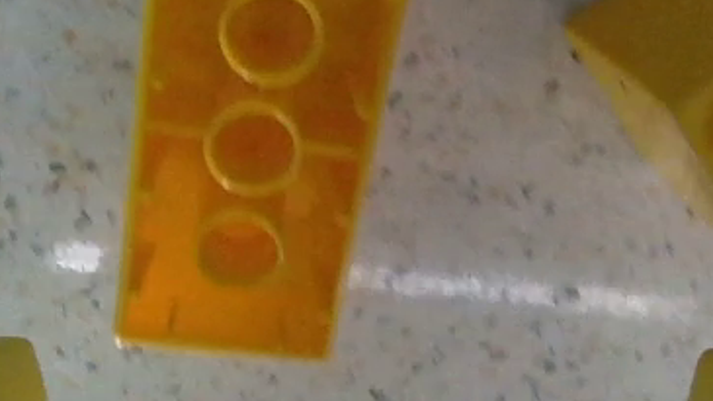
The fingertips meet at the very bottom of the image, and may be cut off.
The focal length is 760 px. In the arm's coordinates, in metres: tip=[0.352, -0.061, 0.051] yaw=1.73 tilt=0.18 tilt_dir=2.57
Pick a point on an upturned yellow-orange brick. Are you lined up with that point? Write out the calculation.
Upturned yellow-orange brick: at (260, 126)
Going straight down, the gripper lands at: (350, 305)
Offset right in the image ~ -0.012 m
Offset up in the image ~ 0.027 m
Image right, in the arm's axes = (cos(yaw), sin(yaw)) = (cos(1.73), sin(1.73)) = (-0.159, 0.987)
Image up, in the arm's axes = (-sin(yaw), cos(yaw)) = (-0.987, -0.159)
Move = offset right * image right + offset up * image up = -0.012 * (-0.159, 0.987) + 0.027 * (-0.987, -0.159) = (-0.025, -0.016) m
Target = tip + move = (0.352, -0.061) + (-0.025, -0.016) = (0.327, -0.077) m
Distance to move = sqrt((-0.025)**2 + (-0.016)**2) = 0.030 m
Lined up (within 0.02 m)? 0.030 >= 0.02, so no
